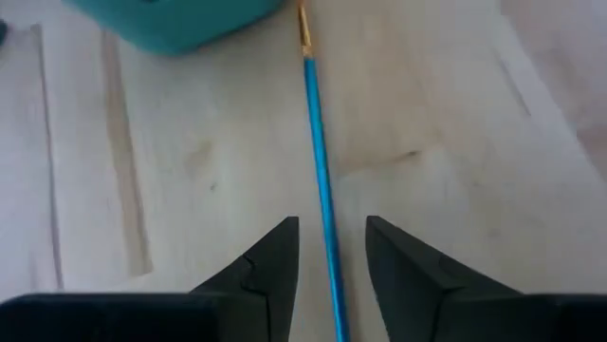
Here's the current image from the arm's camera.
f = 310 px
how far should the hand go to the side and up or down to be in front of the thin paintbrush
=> Left: 0.000 m, then down: 0.010 m
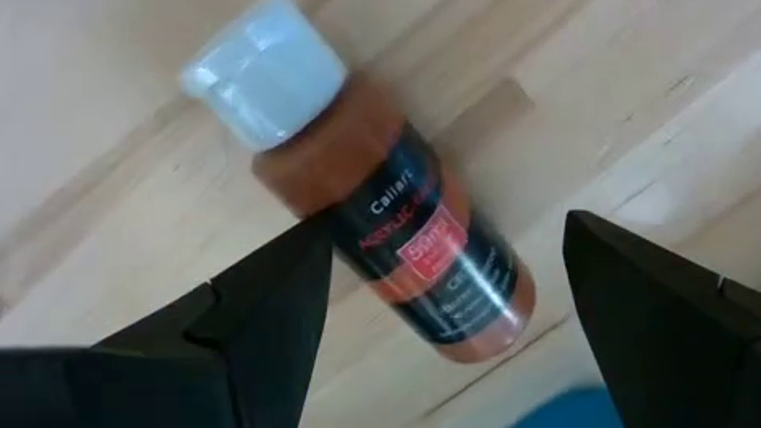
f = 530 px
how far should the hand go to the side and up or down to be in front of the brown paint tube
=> Left: 0.022 m, then up: 0.017 m
